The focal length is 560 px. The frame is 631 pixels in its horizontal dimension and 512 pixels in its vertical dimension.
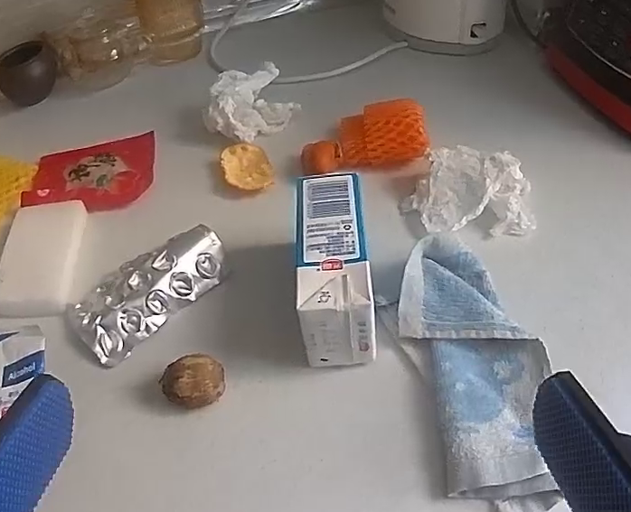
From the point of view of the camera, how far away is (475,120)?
49.5cm

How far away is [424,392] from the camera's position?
318mm

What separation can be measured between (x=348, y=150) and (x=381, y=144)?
1.10 inches

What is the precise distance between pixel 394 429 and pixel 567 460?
218 millimetres

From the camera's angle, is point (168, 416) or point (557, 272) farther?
point (557, 272)

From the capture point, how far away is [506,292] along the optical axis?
0.363 meters

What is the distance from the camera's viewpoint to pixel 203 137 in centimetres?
48.9

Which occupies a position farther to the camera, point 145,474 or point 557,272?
point 557,272

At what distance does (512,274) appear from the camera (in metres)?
0.373

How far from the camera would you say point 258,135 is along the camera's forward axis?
48.8cm

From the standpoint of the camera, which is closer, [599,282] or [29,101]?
[599,282]

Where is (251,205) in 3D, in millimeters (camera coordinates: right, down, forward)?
(-49, -39, 428)

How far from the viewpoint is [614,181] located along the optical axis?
0.434m

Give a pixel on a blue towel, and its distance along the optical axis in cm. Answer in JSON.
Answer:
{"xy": [472, 377], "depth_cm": 30.9}

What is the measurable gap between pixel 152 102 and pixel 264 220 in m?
0.217

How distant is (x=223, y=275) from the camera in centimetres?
38.0

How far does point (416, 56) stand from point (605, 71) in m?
0.209

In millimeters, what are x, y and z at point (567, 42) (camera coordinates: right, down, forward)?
(262, -217, 504)
